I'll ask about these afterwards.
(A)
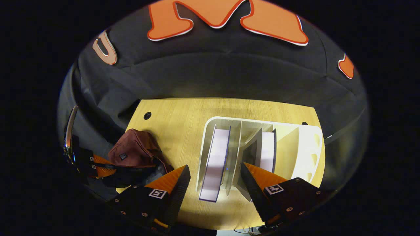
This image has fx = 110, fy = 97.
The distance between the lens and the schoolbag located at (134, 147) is 0.326m.
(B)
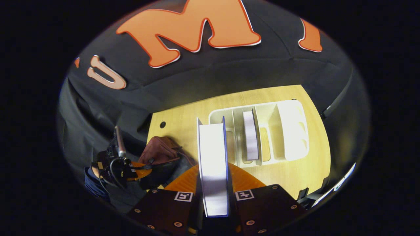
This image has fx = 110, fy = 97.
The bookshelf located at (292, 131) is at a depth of 0.281m.
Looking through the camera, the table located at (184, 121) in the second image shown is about 0.617m away.
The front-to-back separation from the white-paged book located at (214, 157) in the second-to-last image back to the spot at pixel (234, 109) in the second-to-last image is 0.307m.
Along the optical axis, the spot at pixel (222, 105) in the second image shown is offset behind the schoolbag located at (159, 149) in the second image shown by 0.111m.
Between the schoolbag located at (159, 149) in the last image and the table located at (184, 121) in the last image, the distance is 0.238m.
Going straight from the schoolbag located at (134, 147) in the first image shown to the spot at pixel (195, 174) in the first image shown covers 0.270m.
